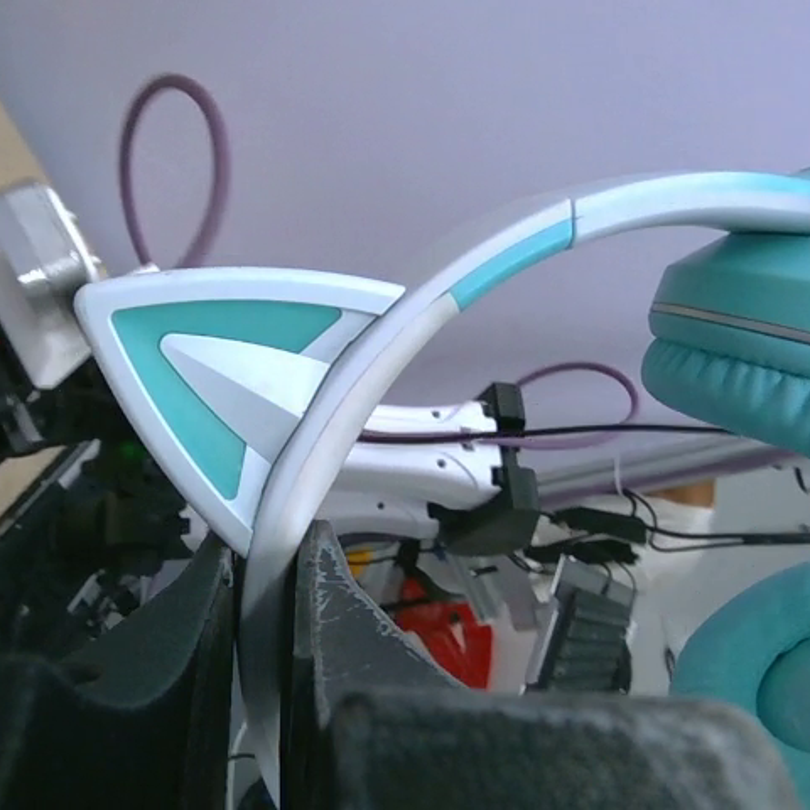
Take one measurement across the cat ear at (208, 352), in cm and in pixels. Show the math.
Actual span ≈ 3.9 cm
Edge pixels: (96, 285), (304, 410)
Apparent span = sqrt((304 - 96)^2 + (410 - 285)^2) = 243 px
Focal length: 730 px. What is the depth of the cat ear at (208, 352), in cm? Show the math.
Distance = focal length * actual span / apparent span = 730 * 3.9 / 243 = 11.7 cm
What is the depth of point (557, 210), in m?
0.116
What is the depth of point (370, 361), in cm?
11.7
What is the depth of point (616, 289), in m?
0.701
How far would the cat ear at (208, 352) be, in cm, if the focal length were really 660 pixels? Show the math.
Distance = focal length * actual span / apparent span = 660 * 3.9 / 243 = 10.6 cm
